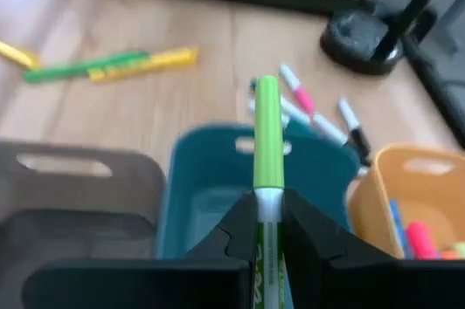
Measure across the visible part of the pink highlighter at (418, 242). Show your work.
Actual span ≈ 2.0 cm
Endpoints: (411, 246), (431, 238)
Apparent span = √((431 − 411)² + (246 − 238)²) = 22 px
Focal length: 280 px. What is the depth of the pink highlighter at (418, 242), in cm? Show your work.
Depth = focal length × actual span ÷ apparent span = 280 × 2.0 ÷ 22 = 25.5 cm
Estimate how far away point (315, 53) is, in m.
0.444
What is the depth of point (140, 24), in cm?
40.6
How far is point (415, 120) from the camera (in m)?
0.392
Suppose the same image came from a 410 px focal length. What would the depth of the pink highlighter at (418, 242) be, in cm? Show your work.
Depth = focal length × actual span ÷ apparent span = 410 × 2.0 ÷ 22 = 37.3 cm
